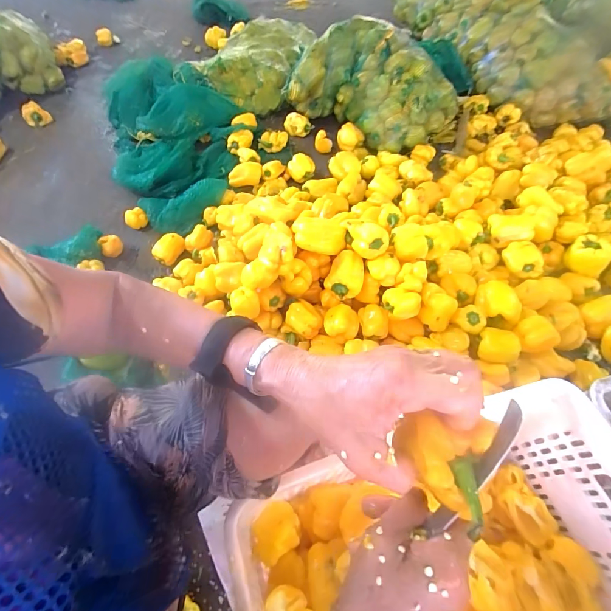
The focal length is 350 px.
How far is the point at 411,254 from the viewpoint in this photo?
0.820 m

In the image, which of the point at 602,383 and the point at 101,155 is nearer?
the point at 602,383

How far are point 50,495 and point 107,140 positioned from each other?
1.501 meters

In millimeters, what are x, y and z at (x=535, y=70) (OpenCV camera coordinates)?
(910, -931, 1359)

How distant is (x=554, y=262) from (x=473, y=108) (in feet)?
2.921

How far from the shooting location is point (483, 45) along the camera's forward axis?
1510mm

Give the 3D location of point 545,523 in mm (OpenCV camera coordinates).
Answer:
(398, 359, 609)

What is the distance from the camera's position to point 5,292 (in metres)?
0.219

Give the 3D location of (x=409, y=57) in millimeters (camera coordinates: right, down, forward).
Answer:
(375, -900, 1234)

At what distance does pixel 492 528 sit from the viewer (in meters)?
0.661

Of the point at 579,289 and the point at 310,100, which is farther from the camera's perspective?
the point at 310,100

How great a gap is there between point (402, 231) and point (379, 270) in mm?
129

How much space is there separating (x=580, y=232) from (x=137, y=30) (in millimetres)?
2496

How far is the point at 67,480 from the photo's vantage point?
0.249 m

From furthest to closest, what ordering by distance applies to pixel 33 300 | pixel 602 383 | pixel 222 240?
pixel 222 240 > pixel 602 383 > pixel 33 300

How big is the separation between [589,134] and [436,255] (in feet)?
3.430

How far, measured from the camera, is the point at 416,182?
3.874 feet

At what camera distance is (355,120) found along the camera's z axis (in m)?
1.360

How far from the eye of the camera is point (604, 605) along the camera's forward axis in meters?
0.568

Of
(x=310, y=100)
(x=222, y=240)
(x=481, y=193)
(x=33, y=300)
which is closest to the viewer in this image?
(x=33, y=300)

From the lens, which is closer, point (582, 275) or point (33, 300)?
point (33, 300)

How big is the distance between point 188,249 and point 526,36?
1682mm

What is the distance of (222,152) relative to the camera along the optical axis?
49.61 inches
